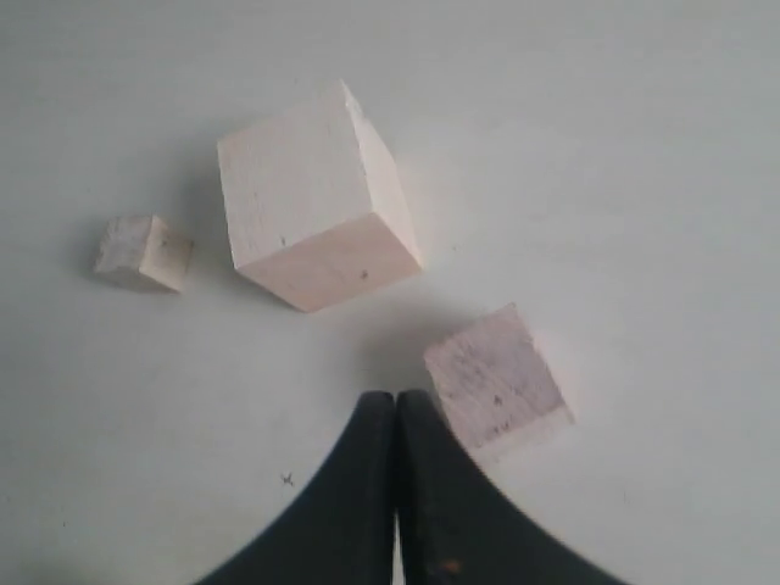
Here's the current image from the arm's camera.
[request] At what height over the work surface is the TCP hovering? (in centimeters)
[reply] 19.7
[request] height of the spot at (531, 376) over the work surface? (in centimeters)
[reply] 5.3
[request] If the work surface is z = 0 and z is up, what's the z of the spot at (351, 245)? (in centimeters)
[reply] 6.1
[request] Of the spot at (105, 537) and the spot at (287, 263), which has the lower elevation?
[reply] spot at (105, 537)
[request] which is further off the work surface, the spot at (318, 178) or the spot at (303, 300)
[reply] spot at (318, 178)
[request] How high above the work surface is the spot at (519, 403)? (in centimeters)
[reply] 5.2
